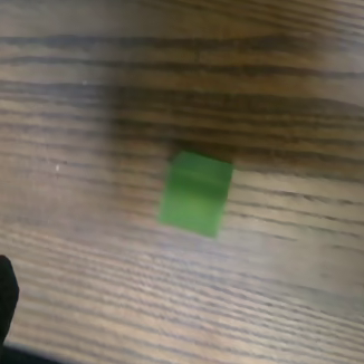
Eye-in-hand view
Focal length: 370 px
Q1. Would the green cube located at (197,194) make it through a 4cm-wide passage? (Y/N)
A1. Y

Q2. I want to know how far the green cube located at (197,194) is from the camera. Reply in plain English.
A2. The depth of the green cube located at (197,194) is 14.6cm.

